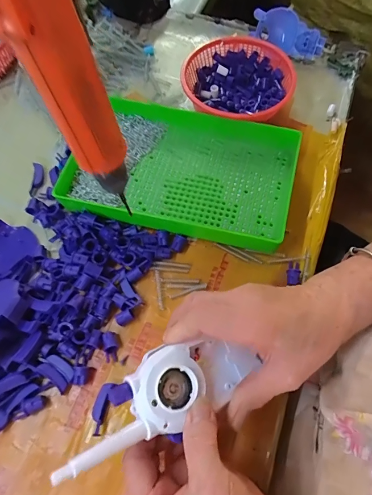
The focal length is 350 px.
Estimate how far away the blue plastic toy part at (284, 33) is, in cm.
47.4
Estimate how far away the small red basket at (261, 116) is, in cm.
43.7
